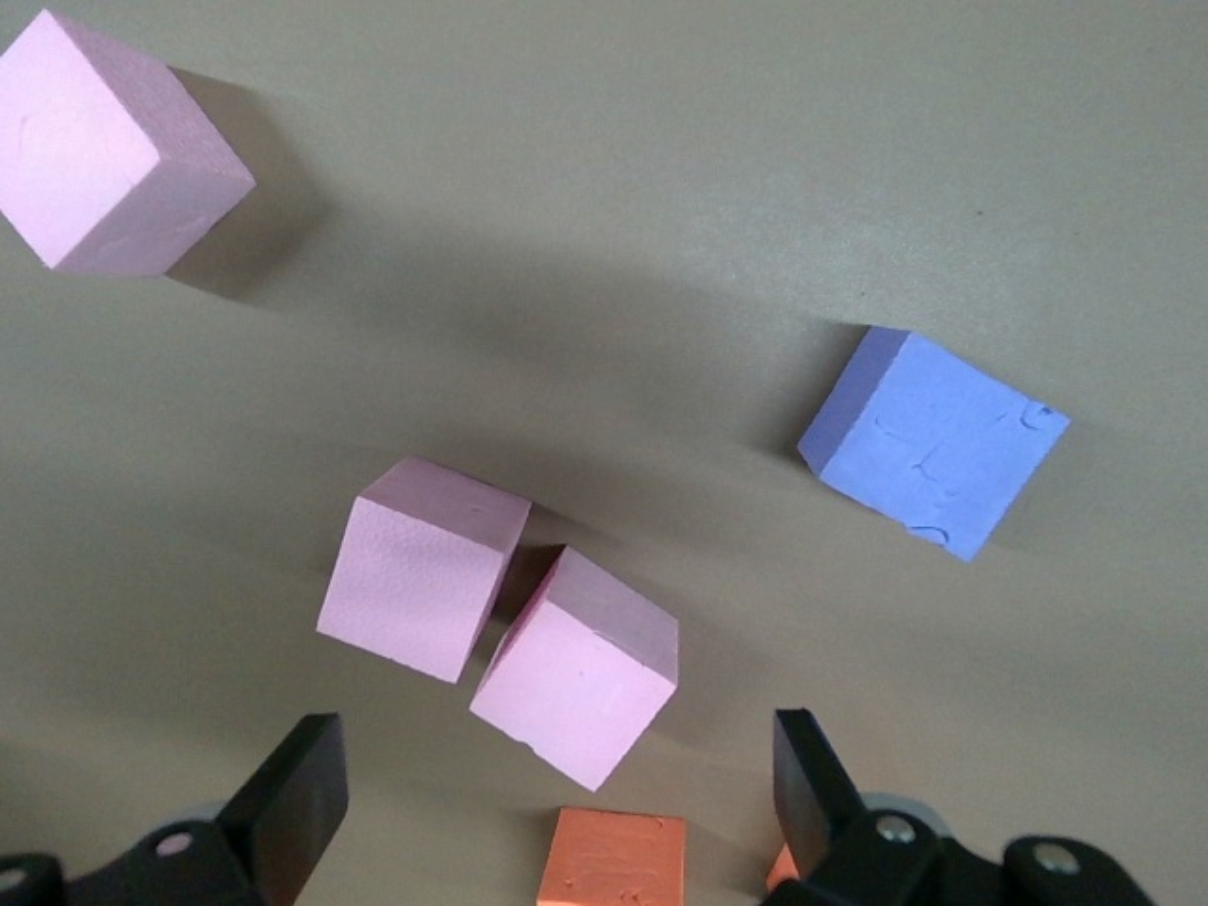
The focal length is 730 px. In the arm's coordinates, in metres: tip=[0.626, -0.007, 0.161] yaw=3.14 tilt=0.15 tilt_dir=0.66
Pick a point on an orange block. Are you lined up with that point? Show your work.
Orange block: at (608, 861)
Spot straight below the gripper: (624, 511)
Error right in the image ≈ -0.006 m
Error up in the image ≈ -0.157 m
Image right, in the arm's axes = (cos(yaw), sin(yaw)) = (cos(3.14), sin(3.14)) = (-1.000, 0.002)
Image up, in the arm's axes = (-sin(yaw), cos(yaw)) = (-0.002, -1.000)
Move = error right × image right + error up × image up = -0.006 × (-1.000, 0.002) + (-0.157) × (-0.002, -1.000) = (0.006, 0.157) m
Target = tip + move = (0.626, -0.007) + (0.006, 0.157) = (0.632, 0.150) m
Distance to move = √(0.006² + 0.157²) = 0.157 m
Lined up (within 0.02 m)? 0.157 ≥ 0.02, so no
